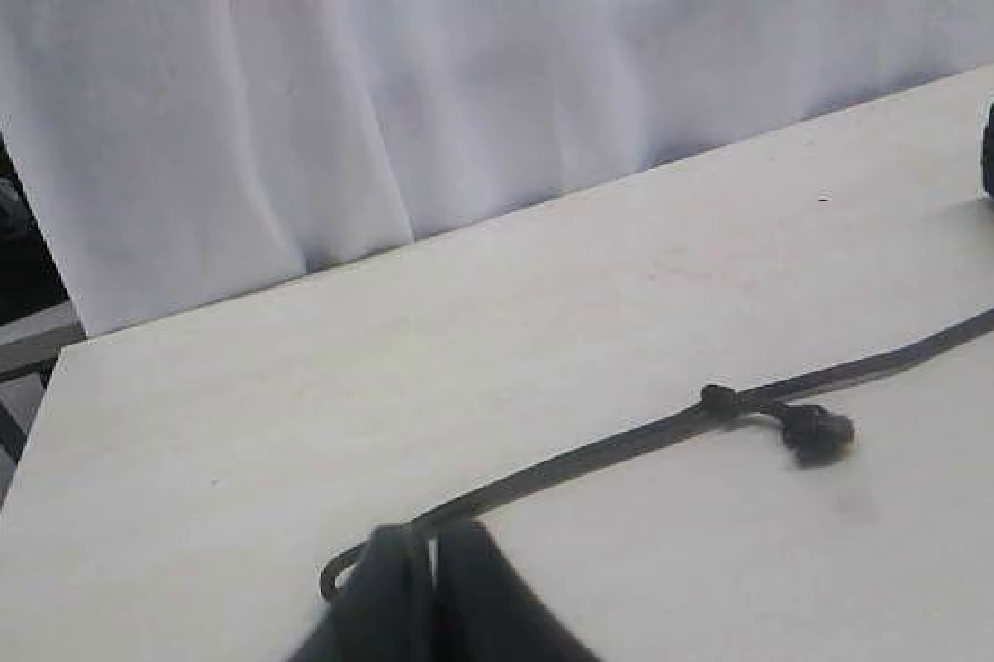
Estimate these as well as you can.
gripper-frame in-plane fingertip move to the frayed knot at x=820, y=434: Right by 0.172 metres; down by 0.083 metres
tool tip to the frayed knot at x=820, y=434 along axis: 0.260 metres
